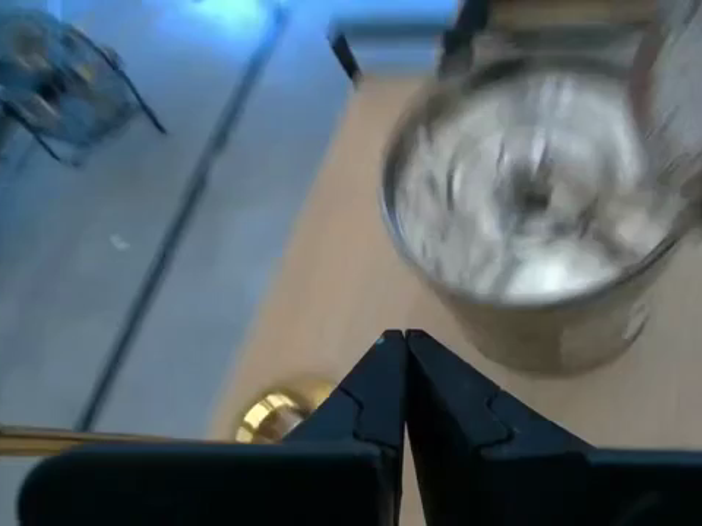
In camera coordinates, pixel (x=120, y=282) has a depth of 1.79 metres.
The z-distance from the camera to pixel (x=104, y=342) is 1.70 metres.
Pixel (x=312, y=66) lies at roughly 1.82 metres from the camera.
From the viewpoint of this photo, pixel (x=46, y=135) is 2.08 metres away.
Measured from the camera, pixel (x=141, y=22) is 2.47 metres away.
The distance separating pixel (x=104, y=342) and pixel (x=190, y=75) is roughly 1.21 metres.
